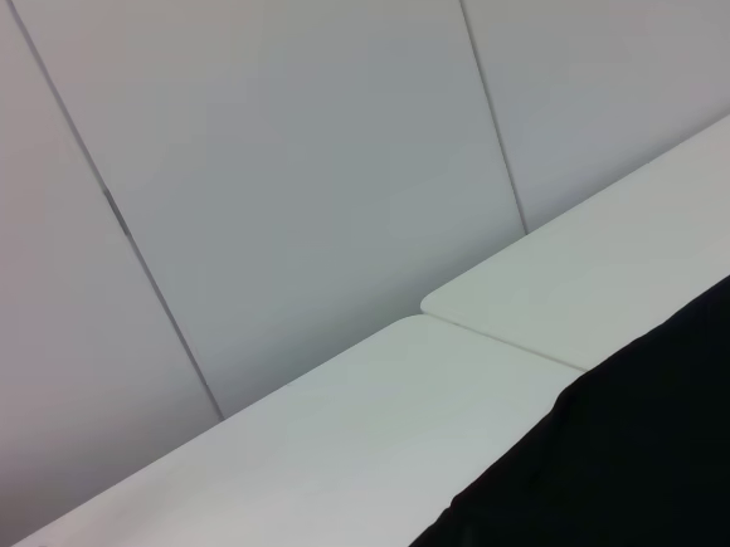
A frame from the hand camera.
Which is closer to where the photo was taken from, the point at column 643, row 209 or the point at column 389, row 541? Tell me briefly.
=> The point at column 389, row 541 is the nearer one.
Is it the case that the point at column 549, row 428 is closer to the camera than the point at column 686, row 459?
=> nope
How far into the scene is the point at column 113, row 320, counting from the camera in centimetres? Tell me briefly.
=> Depth: 72.1 cm.
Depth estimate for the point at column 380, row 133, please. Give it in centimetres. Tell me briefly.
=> The depth is 78.1 cm.
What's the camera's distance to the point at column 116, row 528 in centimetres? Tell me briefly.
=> Estimated at 60.1 cm.
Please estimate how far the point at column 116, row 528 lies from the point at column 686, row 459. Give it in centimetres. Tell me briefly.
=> Approximately 42.3 cm.
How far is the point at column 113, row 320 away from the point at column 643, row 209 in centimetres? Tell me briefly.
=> 54.6 cm or so.
